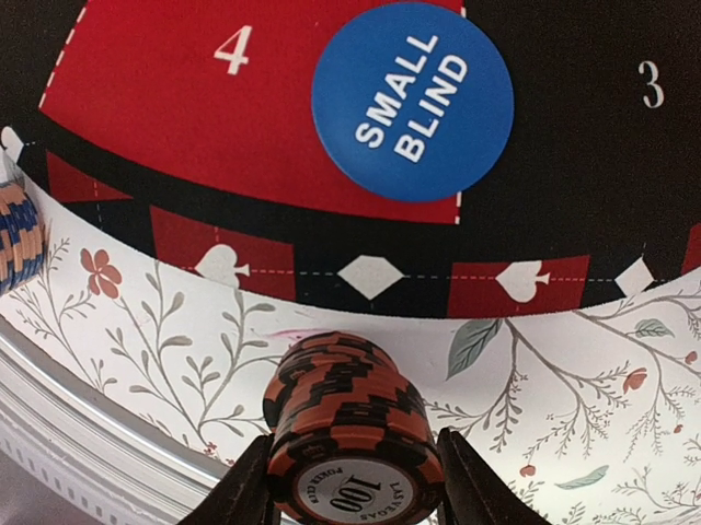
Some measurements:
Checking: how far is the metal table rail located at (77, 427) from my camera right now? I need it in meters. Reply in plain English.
Along the camera's viewing axis, the metal table rail located at (77, 427) is 0.134 m out.
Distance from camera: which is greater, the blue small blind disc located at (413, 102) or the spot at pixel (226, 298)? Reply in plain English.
Looking at the blue small blind disc located at (413, 102) and the spot at pixel (226, 298), the one further back is the spot at pixel (226, 298).
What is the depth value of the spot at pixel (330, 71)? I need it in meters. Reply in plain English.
As far as I can tell, the spot at pixel (330, 71) is 0.078 m from the camera.
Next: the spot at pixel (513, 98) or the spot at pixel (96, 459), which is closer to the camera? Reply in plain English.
Between the spot at pixel (96, 459) and the spot at pixel (513, 98), the nearer to the camera turns out to be the spot at pixel (513, 98).
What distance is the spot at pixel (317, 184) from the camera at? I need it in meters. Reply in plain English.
Looking through the camera, the spot at pixel (317, 184) is about 0.090 m away.
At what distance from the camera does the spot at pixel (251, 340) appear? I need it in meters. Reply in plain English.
The distance from the camera to the spot at pixel (251, 340) is 0.110 m.
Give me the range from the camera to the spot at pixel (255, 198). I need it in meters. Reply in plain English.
In this image, the depth of the spot at pixel (255, 198) is roughly 0.093 m.
